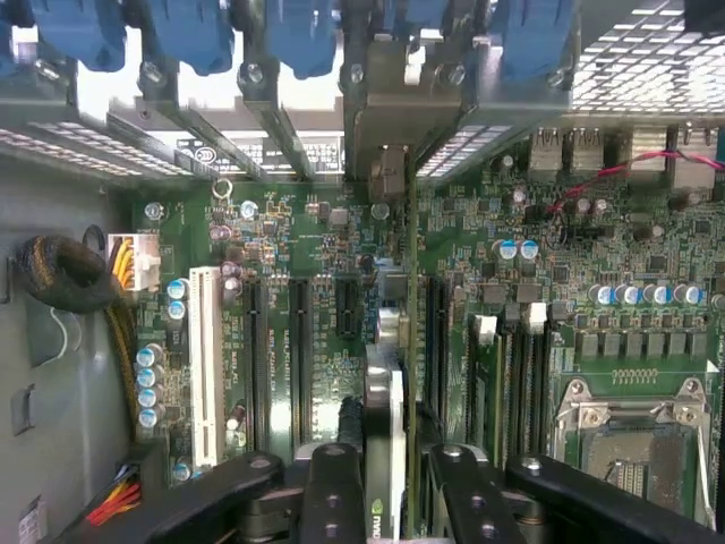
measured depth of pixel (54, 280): 5.4 inches.
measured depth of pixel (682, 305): 8.2 inches.
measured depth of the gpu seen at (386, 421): 5.1 inches.
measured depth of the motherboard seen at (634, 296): 7.8 inches.
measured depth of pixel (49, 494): 6.1 inches.
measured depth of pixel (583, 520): 3.4 inches.
